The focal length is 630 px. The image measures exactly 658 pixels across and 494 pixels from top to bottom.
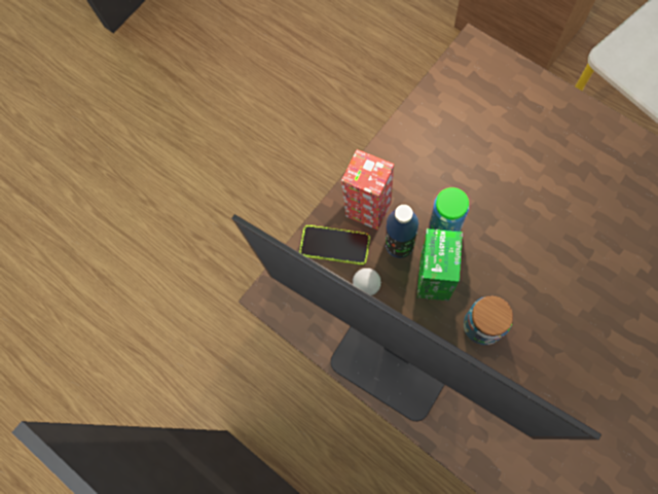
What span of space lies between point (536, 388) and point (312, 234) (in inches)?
21.60

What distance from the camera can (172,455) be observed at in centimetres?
131.6

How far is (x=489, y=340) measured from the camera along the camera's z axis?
120.1cm

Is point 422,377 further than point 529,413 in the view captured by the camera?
Yes

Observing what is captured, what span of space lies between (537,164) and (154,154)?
1.56 meters

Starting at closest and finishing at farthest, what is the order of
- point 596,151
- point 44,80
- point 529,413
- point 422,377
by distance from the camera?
point 529,413 < point 422,377 < point 596,151 < point 44,80

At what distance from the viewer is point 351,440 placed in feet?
6.86

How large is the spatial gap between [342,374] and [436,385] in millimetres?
185

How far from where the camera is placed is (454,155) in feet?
4.57

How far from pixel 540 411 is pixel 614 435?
0.48 meters

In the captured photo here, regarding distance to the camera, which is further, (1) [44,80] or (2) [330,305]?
(1) [44,80]

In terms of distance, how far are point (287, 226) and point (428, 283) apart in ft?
3.93

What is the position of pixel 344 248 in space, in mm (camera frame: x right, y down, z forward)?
(34, 3, 1341)

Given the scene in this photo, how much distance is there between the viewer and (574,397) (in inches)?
48.42

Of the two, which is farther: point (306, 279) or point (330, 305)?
point (330, 305)

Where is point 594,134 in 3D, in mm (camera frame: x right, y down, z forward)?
(580, -246, 1384)

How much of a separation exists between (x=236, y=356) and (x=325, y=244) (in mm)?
984

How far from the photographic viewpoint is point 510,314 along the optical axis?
3.855 ft

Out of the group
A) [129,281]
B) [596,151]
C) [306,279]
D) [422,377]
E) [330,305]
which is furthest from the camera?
[129,281]

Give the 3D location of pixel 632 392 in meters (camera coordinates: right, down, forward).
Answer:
(0.587, 0.281, 1.225)

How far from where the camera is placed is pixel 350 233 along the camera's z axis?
1.35 m

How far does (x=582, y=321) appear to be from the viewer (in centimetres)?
127.0

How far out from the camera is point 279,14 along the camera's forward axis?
258.6 centimetres
